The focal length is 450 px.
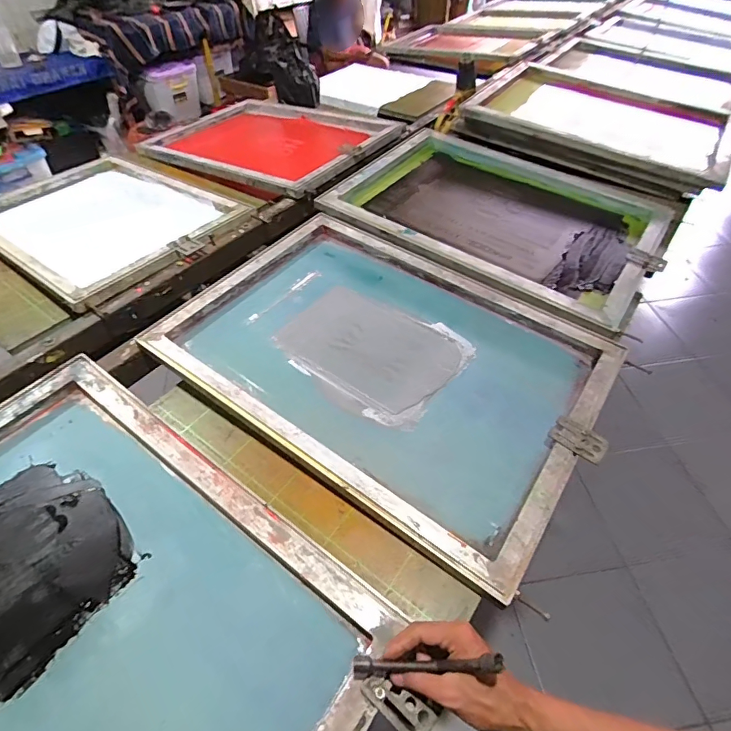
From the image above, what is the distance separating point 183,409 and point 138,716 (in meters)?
0.441

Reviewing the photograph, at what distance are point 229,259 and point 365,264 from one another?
1.324ft

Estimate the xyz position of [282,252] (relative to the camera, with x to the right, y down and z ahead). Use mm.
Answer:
(-188, -256, 1018)

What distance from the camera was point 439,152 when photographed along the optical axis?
4.819 feet

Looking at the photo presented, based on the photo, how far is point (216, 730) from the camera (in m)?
0.473

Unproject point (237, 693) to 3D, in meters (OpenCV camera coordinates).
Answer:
(-0.141, 0.362, 0.494)

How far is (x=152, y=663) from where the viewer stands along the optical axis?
503 millimetres

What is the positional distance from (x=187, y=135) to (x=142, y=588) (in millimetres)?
1618

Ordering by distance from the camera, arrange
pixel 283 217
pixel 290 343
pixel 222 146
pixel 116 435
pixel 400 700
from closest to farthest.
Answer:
pixel 400 700, pixel 116 435, pixel 290 343, pixel 283 217, pixel 222 146

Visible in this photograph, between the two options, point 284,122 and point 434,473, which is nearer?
point 434,473

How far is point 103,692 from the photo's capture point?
19.11 inches

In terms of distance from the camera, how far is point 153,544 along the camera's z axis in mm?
596

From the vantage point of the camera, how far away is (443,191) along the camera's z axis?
4.145 ft

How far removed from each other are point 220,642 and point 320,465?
243 mm

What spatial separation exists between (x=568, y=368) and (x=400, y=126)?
3.694ft

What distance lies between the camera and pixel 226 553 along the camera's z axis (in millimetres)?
585

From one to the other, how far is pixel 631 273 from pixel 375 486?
2.663 ft

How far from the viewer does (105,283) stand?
946mm

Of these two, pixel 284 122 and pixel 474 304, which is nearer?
pixel 474 304

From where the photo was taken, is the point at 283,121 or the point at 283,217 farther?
the point at 283,121

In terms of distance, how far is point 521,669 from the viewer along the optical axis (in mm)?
1397

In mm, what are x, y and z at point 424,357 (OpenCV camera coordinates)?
(110, -14, 833)

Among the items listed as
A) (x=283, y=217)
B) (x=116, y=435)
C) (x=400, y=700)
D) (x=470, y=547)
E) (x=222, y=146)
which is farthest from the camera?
(x=222, y=146)
